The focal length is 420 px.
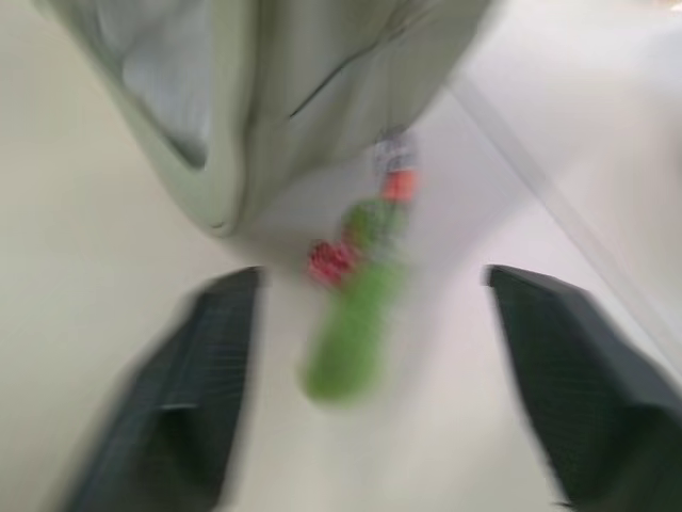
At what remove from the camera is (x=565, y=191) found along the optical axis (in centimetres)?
21.8

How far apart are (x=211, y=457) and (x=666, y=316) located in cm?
22.7

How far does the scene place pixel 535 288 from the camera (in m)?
0.083

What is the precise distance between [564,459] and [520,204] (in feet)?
0.523

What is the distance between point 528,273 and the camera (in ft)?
0.303

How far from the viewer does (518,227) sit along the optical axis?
201 mm

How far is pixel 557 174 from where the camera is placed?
22.2cm

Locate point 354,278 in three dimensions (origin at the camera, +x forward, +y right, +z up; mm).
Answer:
(123, 5, -7)

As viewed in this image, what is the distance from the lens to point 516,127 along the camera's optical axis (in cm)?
22.8

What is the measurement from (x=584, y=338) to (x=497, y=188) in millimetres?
153

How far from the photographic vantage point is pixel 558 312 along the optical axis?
75 mm

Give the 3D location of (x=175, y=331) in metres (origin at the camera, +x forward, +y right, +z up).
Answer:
(0.070, -0.027, -0.013)

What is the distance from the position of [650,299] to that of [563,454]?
179 mm

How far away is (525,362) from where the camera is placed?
8.2 centimetres

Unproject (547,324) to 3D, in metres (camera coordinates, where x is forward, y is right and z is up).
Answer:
(0.077, 0.039, -0.013)

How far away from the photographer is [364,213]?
123 mm
